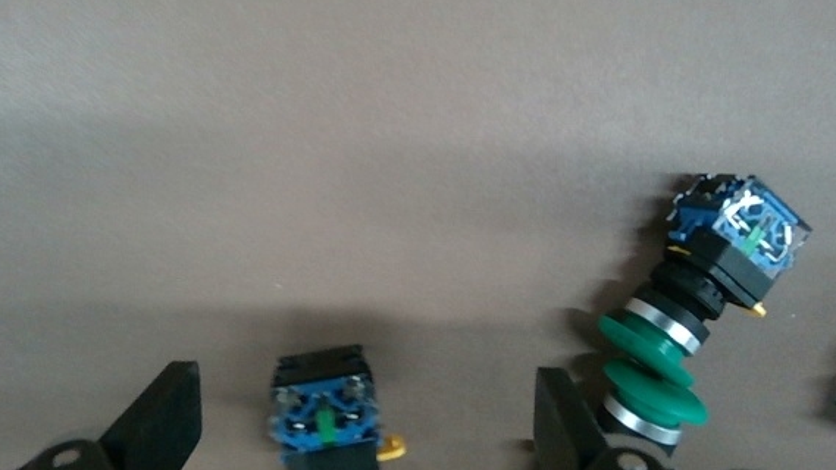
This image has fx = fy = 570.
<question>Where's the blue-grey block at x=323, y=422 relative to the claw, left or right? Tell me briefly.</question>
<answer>I'm going with left.</answer>
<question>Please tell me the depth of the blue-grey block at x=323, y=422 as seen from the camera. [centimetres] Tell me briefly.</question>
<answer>Somewhere near 19.0 cm.</answer>
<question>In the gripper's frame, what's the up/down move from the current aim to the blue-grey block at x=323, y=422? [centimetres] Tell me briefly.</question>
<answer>Approximately 1.9 cm down.</answer>
